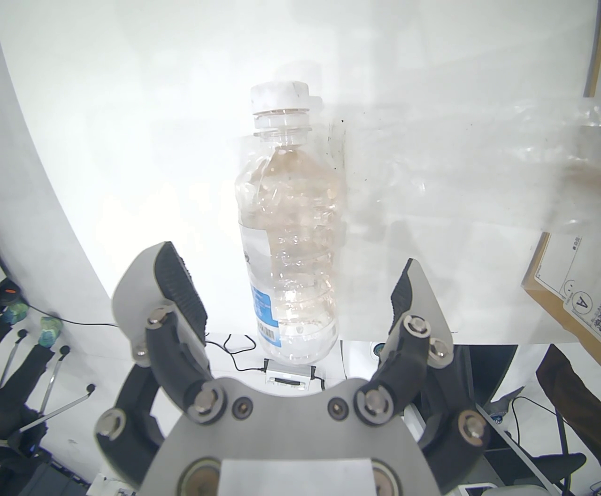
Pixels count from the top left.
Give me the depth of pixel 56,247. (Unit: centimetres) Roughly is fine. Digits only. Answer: 103
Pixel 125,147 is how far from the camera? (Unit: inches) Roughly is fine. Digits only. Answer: 6
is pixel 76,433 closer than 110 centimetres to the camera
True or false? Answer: false
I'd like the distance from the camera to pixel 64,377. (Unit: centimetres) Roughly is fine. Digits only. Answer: 156
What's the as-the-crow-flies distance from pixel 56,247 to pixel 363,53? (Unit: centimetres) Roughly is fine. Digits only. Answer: 151
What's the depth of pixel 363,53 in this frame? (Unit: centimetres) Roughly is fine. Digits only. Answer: 12
